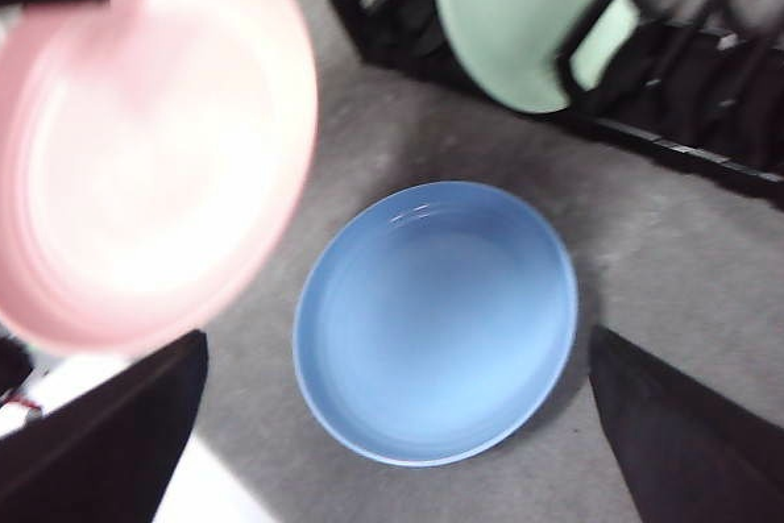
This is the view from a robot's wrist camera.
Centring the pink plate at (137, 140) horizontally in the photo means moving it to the right.
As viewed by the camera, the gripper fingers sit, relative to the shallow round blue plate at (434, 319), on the left.
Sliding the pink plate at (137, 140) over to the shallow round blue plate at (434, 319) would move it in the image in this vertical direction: down.
